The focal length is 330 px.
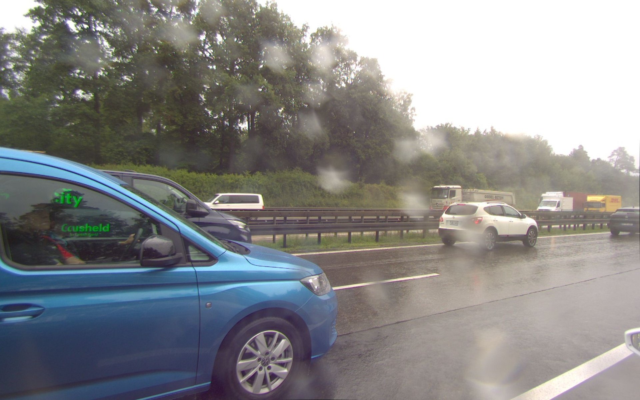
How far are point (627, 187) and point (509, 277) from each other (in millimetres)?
5130

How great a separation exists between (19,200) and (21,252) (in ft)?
4.42

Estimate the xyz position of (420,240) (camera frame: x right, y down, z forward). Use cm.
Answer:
(362, 135, 1209)

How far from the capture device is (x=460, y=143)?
78.5 meters

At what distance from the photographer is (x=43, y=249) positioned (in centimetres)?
277

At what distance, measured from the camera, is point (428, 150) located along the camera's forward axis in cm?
7424

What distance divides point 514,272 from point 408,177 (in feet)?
191

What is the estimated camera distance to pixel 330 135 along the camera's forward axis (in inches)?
2034

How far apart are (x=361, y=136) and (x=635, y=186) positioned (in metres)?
47.0

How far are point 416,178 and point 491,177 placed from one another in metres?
24.8

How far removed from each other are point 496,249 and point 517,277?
1638mm

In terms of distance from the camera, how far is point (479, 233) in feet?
35.5

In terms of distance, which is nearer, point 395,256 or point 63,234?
point 63,234

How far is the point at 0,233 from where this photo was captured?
2560mm

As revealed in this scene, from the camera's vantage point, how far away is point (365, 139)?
56828 millimetres

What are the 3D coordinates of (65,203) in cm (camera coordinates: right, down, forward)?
(-150, 1, 192)

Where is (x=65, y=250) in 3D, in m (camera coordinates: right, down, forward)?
(-2.26, 0.40, 2.88)

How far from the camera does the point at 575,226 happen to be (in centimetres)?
2176

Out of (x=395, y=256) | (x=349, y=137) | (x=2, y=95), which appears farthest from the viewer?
(x=349, y=137)

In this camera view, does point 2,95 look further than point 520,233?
Yes

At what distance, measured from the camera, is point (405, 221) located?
43.8ft

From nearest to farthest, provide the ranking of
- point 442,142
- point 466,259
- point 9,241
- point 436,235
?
point 9,241
point 466,259
point 436,235
point 442,142

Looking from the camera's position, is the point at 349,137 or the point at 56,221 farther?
the point at 349,137
